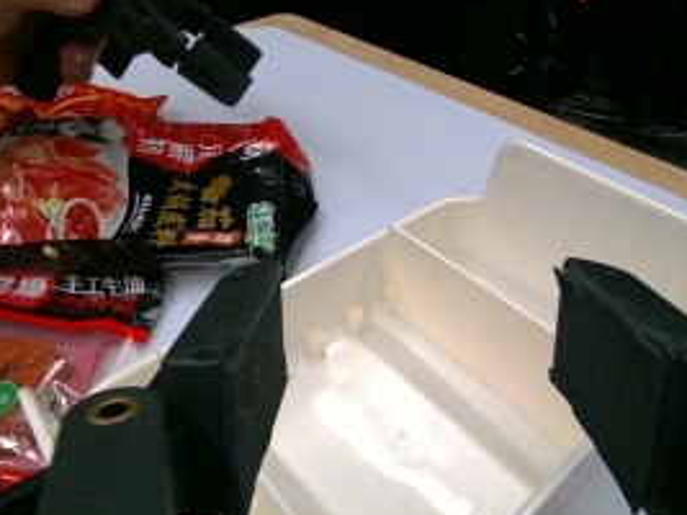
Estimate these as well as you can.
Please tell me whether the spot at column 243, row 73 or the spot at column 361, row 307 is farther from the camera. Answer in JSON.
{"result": "spot at column 243, row 73"}
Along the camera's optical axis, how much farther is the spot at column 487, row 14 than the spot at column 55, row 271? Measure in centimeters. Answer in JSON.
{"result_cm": 126.2}
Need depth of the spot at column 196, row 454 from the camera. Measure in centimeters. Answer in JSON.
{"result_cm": 7.2}
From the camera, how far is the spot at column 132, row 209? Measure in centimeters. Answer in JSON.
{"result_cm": 35.3}
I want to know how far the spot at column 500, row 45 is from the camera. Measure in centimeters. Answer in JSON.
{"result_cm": 162.5}
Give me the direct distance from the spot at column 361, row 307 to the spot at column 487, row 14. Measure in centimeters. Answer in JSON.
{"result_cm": 153.4}
